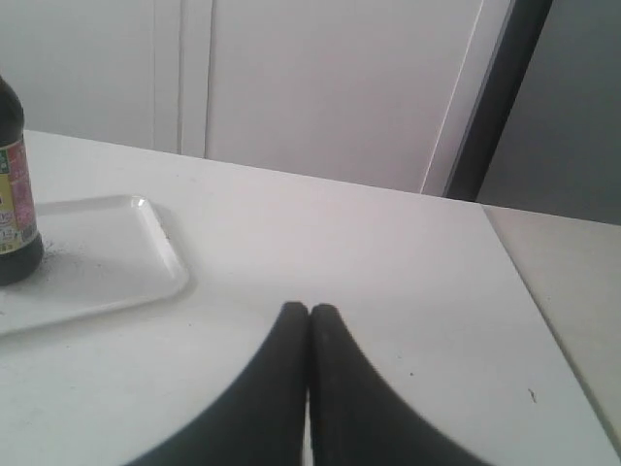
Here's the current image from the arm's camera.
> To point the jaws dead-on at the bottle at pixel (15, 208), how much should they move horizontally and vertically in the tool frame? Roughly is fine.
left by 24 cm, down by 7 cm
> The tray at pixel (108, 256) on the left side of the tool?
yes
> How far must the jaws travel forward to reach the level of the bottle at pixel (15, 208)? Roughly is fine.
about 28 cm
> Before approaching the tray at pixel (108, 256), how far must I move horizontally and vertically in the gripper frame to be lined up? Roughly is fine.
left by 20 cm, down by 14 cm
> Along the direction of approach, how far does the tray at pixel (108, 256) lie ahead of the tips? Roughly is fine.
about 34 cm
